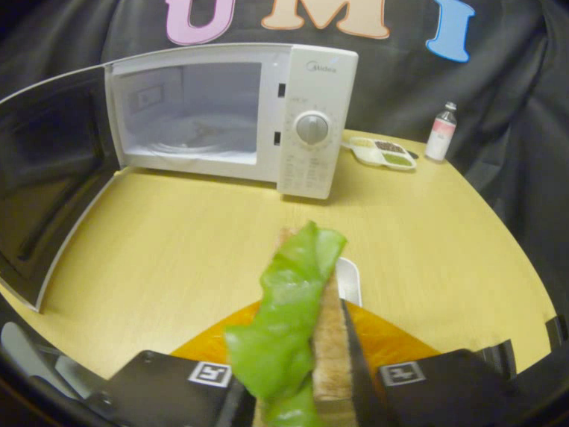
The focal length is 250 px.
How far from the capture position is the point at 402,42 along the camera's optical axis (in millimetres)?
432

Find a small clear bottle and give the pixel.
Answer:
[441, 131]

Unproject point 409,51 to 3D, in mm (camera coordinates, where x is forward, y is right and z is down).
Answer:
(446, 343, -523)

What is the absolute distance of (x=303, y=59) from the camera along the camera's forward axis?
22.2 centimetres

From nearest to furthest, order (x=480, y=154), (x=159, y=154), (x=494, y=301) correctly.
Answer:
(x=494, y=301), (x=159, y=154), (x=480, y=154)

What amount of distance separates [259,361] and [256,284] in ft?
0.60

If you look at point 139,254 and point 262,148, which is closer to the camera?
point 139,254

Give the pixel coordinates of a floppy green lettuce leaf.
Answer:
[294,319]

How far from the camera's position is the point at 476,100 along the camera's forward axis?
497 mm

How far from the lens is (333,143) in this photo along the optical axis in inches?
11.64

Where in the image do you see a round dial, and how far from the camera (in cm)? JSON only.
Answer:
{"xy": [311, 127], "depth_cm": 27.9}

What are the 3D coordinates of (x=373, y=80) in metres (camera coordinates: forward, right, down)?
(0.546, 0.249, -0.432)

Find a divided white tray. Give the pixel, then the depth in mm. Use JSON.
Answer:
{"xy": [382, 152], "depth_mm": 538}

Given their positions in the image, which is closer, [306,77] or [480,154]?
[306,77]

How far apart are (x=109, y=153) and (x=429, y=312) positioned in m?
0.58

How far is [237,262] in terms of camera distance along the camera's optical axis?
275 millimetres

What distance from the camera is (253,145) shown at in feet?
1.21

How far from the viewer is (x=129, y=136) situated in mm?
355

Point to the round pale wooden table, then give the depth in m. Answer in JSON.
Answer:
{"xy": [184, 245], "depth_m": 0.289}

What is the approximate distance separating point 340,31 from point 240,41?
284mm

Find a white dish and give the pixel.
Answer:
[350,280]

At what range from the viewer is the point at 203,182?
1.323 feet

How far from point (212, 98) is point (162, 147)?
14.8cm
